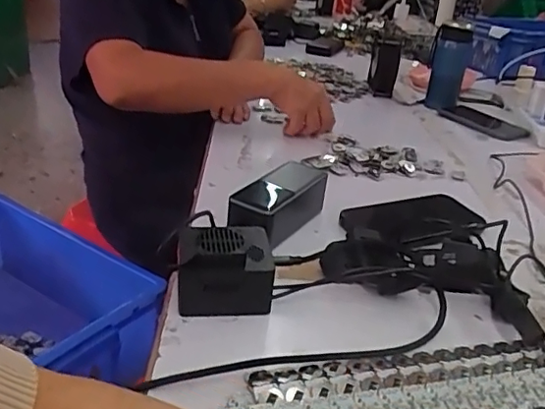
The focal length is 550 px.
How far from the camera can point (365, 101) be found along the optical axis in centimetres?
115.8

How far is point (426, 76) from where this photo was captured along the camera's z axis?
1.312m

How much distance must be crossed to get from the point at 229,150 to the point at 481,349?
472 mm

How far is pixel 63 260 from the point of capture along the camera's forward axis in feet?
2.888

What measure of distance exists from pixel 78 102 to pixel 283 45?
0.825m

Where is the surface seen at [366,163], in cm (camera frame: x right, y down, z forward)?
(13.5, -5.8, 78.8)

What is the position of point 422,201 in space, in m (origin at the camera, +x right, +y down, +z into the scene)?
(0.189, -0.004, 0.695)

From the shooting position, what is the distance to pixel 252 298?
1.491ft

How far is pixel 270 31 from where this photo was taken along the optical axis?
1.660 m

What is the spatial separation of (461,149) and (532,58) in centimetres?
39.0

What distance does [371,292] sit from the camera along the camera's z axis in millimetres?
508

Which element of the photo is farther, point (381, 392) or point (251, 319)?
point (251, 319)

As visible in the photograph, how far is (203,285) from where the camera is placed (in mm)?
445

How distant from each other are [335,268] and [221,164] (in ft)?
0.996

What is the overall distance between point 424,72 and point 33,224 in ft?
3.076

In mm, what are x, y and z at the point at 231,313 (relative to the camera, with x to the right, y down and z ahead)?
(-34, 89, 454)

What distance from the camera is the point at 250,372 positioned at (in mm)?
388

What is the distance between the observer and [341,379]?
1.266 ft

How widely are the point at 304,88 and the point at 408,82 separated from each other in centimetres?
61.9

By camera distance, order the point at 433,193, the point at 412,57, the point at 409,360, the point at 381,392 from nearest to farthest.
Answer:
1. the point at 381,392
2. the point at 409,360
3. the point at 433,193
4. the point at 412,57

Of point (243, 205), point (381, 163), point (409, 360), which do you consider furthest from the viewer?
point (381, 163)

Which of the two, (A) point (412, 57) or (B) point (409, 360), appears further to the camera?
(A) point (412, 57)

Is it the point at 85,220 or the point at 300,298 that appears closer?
the point at 300,298
